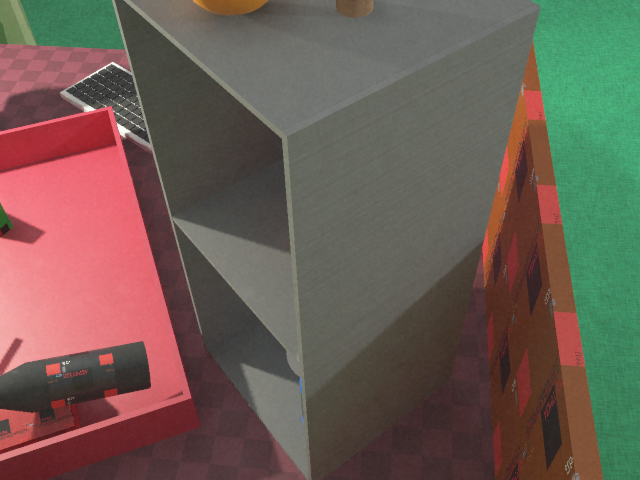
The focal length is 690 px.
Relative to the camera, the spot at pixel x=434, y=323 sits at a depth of 756 mm.
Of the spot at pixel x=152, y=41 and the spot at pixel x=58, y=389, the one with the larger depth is the spot at pixel x=58, y=389.
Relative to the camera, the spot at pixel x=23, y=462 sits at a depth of 795 mm.
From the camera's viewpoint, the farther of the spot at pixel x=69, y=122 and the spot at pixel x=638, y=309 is the spot at pixel x=638, y=309.
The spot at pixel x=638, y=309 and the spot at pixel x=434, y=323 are 1446 mm apart.
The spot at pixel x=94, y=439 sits 813 mm from the camera.
